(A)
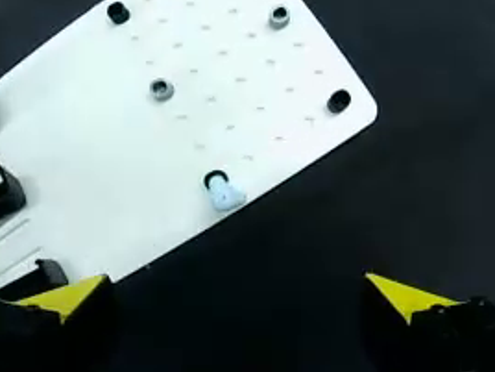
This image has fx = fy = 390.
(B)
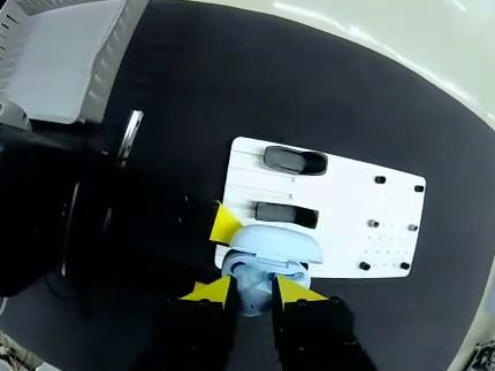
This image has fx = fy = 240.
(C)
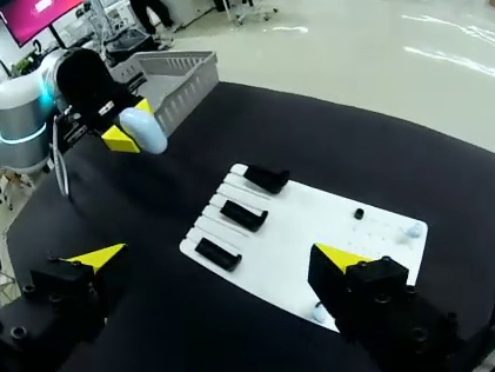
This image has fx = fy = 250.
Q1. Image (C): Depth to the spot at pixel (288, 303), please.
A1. 10.1 inches

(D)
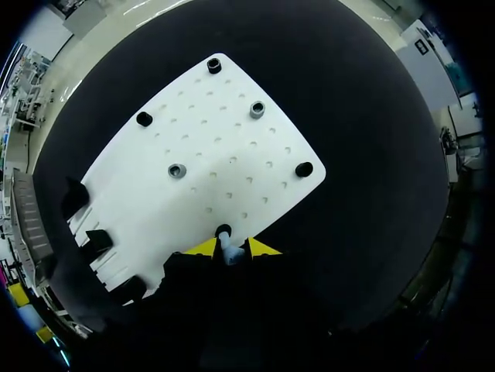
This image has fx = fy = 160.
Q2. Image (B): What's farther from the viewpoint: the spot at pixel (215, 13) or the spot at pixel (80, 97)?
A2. the spot at pixel (215, 13)

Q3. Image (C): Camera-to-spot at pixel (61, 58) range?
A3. 8.4 inches

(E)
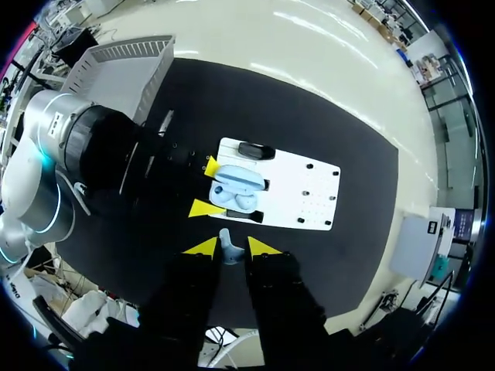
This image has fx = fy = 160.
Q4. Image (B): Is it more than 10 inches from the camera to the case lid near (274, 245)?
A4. no

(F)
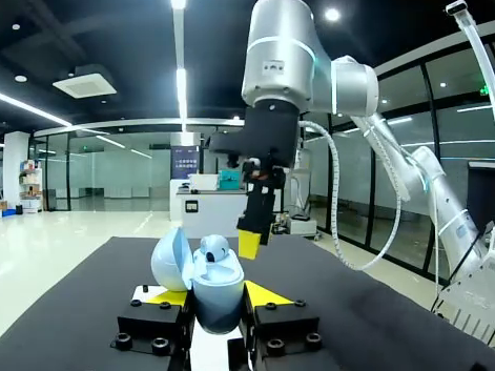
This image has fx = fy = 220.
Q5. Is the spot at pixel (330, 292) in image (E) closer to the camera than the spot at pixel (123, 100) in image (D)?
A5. no

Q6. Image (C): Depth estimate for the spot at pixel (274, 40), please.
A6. 86.9 inches

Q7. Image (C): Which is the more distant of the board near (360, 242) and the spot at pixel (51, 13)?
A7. the spot at pixel (51, 13)

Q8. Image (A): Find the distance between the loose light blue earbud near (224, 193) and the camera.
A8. 8.0 inches

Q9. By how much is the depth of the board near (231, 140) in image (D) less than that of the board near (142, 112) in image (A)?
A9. 3.6 inches

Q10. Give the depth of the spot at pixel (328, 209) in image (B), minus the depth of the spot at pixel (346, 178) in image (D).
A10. 6.2 inches

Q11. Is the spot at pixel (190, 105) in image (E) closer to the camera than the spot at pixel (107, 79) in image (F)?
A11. yes

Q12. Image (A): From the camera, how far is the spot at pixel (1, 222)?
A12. 8.8 inches

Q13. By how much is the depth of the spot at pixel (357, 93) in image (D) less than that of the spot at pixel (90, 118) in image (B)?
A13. 3.9 inches

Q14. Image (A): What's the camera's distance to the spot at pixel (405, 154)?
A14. 8.5 inches

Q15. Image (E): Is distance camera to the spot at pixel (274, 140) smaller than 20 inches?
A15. yes

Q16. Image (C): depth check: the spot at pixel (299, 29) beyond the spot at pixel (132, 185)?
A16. yes

